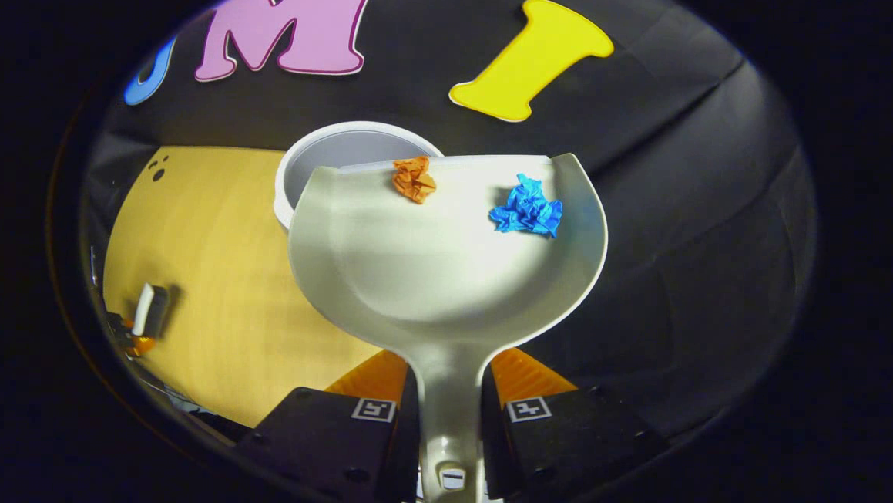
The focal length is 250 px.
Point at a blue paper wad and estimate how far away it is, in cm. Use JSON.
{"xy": [527, 208], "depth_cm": 16.7}
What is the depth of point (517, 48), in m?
0.237
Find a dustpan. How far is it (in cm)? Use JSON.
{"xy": [432, 264], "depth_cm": 16.5}
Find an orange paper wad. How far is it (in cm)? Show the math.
Location: (413, 177)
Edges: (393, 186), (430, 176)
Span in the image = √((430 - 393)² + (186 - 176)²) = 38 px
True span ≈ 2.9 cm
Depth = focal length · true span / span in the image = 250 · 2.9 / 38 = 19.1 cm
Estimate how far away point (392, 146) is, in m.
0.335
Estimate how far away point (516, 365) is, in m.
0.101
